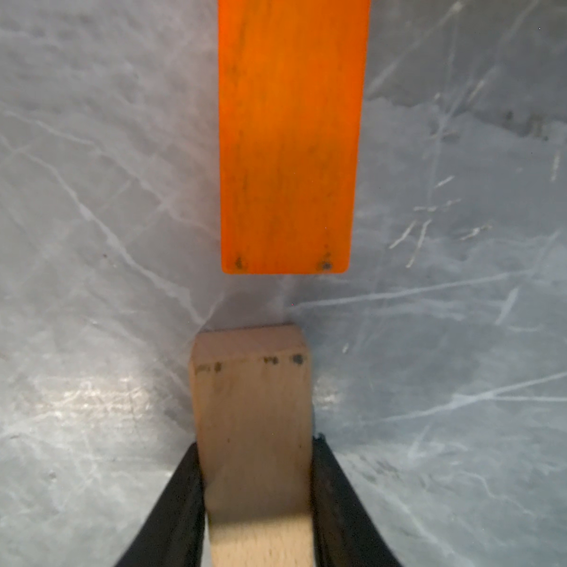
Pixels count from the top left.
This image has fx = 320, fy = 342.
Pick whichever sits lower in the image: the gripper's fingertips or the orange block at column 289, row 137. The gripper's fingertips.
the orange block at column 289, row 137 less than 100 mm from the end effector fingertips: Yes.
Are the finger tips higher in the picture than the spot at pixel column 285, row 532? Yes.
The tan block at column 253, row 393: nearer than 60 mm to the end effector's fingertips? Yes.
